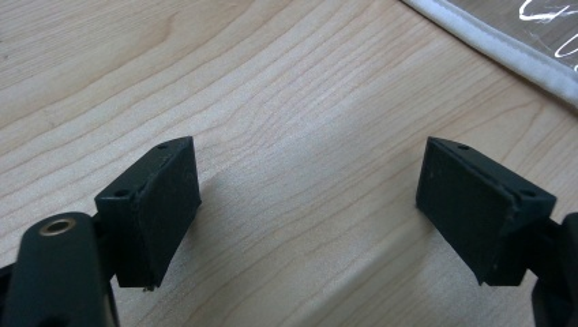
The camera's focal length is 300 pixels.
The camera depth at point (368, 135) is 11.4cm.
Point (87, 91) sits 12.1cm from the camera.
Relative to the camera, point (40, 267) sits at a depth of 5.2cm.
The camera's distance to point (222, 258) comes out to 9.5cm.
Along the camera's viewing axis, point (81, 42) is 13.2cm out.
The distance from point (213, 290) to point (222, 258) is 1.0cm.
The camera depth at point (33, 55) is 12.8cm.
